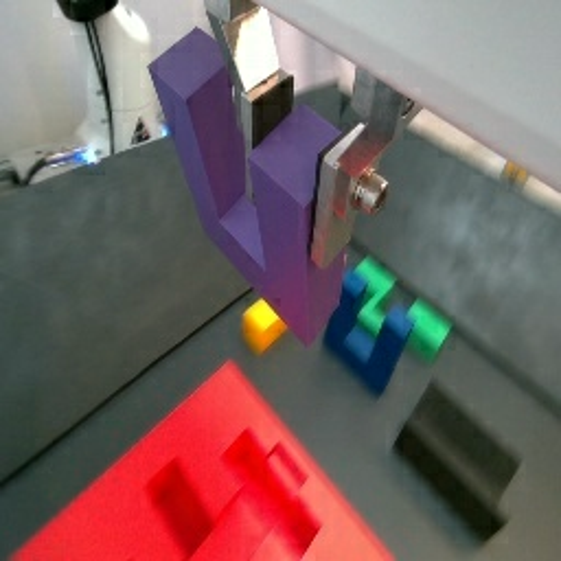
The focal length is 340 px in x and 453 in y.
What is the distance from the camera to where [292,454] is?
355 millimetres

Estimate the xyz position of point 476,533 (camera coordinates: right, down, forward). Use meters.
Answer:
(0.229, 0.212, 0.383)

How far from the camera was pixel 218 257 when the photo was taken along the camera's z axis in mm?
522

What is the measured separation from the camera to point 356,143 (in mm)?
111

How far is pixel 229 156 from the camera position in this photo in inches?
7.35

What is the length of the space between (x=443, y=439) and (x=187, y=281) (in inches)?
14.97

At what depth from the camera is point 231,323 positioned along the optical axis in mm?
519

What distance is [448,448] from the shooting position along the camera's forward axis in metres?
0.439

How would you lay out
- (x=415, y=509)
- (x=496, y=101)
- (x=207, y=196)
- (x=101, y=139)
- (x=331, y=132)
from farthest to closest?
(x=101, y=139) → (x=415, y=509) → (x=207, y=196) → (x=331, y=132) → (x=496, y=101)

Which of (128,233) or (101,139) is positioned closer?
(128,233)

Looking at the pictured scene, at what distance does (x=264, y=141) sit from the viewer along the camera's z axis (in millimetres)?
134

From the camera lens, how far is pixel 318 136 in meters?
0.134

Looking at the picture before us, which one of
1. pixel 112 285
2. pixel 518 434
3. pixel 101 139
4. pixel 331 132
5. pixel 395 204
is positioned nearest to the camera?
pixel 331 132

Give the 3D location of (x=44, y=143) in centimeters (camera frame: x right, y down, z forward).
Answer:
(-49.2, -22.5, 73.1)

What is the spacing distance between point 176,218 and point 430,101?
44.8cm

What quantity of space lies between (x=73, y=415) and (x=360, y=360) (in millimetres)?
361

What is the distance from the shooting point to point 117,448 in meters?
0.389

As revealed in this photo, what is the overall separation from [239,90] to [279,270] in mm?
67

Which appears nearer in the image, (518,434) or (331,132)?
(331,132)

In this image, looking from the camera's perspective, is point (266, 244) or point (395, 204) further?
point (395, 204)

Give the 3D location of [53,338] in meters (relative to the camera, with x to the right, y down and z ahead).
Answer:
(-0.248, 0.047, 0.383)

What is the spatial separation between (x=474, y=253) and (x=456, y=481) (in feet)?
1.036

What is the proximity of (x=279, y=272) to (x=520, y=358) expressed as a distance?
0.529 m
